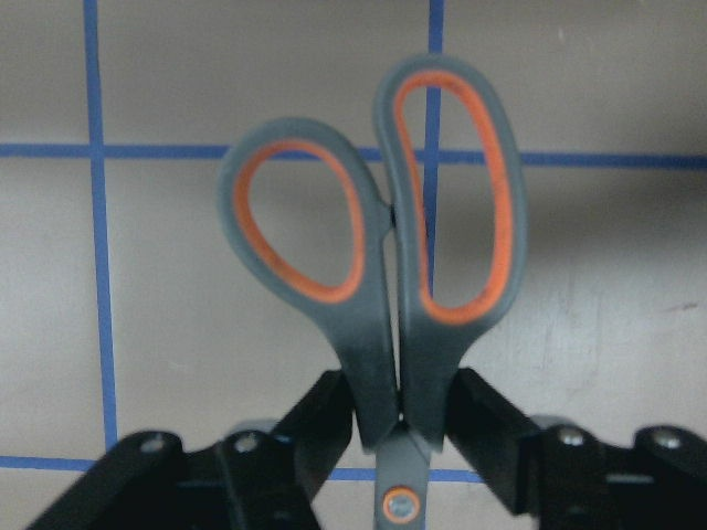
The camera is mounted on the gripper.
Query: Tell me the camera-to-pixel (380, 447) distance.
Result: It's roughly 13.5 cm from the lens.
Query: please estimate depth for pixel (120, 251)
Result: It's 37.1 cm away.
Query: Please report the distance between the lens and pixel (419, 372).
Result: It's roughly 13.2 cm from the lens.
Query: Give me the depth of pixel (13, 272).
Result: Maybe 37.6 cm.
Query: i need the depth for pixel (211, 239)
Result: I'd estimate 36.5 cm.
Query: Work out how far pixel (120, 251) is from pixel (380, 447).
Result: Around 30.1 cm, point to point.
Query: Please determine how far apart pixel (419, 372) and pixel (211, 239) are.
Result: They're about 26.7 cm apart.
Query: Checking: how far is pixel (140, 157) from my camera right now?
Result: Roughly 36.6 cm from the viewpoint.
